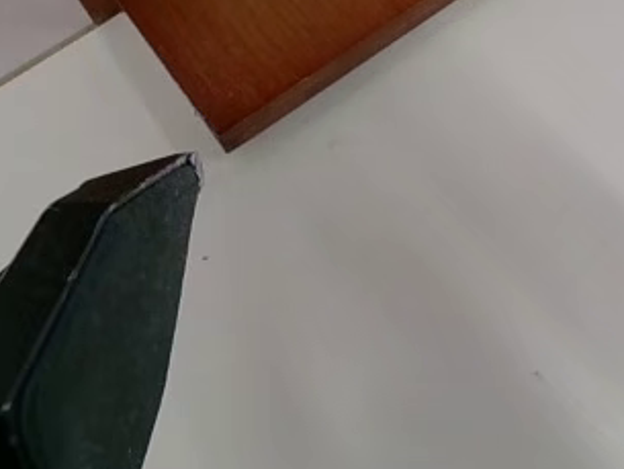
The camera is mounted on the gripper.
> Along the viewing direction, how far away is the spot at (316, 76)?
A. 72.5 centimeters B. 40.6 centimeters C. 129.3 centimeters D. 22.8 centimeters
D
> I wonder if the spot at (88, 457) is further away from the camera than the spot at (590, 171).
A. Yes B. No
B
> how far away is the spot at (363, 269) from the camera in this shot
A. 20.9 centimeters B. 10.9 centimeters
A
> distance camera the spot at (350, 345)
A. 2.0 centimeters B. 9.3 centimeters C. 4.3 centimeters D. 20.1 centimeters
D
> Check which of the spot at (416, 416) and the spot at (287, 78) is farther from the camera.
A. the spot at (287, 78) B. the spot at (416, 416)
A
